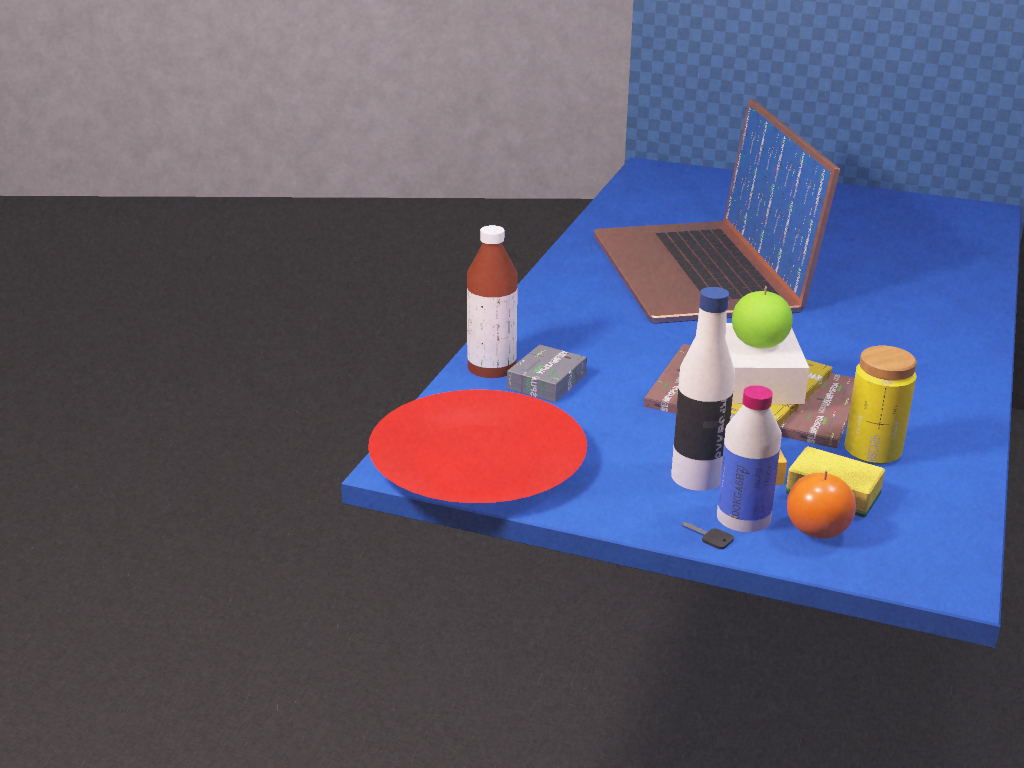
### What distance separates the plate @ (x=477, y=446) from the jar @ (x=880, y=404)?
0.5 m

### In this picture, how far from the camera is the spot at pixel (x=810, y=141)?
2.3 m

### which one closer to camera, the bottle @ (x=704, y=398) or the spot at pixel (x=514, y=326)?
the bottle @ (x=704, y=398)

### What's the z-distance of the jar @ (x=880, y=404) from the camera?
1.5 m

### Q: distance between the bottle @ (x=704, y=398) and the box @ (x=546, y=373)?
0.3 m

### How far away does the plate @ (x=477, y=446) sit from the point where this was shot?
1.5 m

